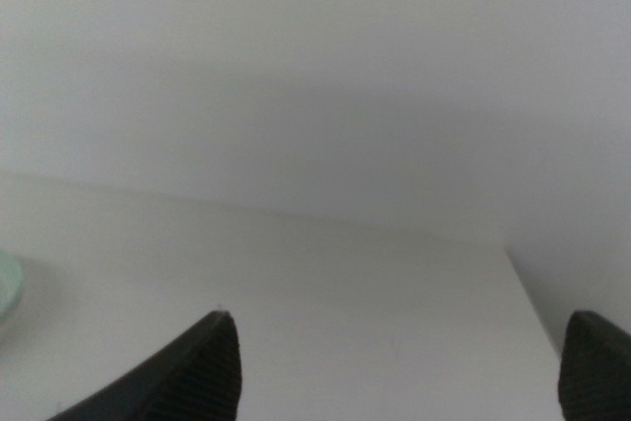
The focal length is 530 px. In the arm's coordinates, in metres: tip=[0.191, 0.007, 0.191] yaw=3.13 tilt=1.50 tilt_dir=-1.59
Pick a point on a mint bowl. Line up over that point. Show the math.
Mint bowl: pixel (7, 292)
Spot straight below the gripper: below the picture
Error right in the picture: about -0.254 m
Error up in the picture: about 0.245 m
Picture right, in the arm's axes = (cos(yaw), sin(yaw)) = (cos(3.13), sin(3.13)) = (-1.000, 0.012)
Picture up, in the arm's axes = (-sin(yaw), cos(yaw)) = (-0.012, -1.000)
Move = error right * picture right + error up * picture up = -0.254 * (-1.000, 0.012) + 0.245 * (-0.012, -1.000) = (0.251, -0.248) m
Target = tip + move = (0.191, 0.007) + (0.251, -0.248) = (0.442, -0.241) m
Length of the move = sqrt(0.251^2 + (-0.248)^2) = 0.353 m
Lined up before the move (within 0.02 m)? 0.353 >= 0.02, so no
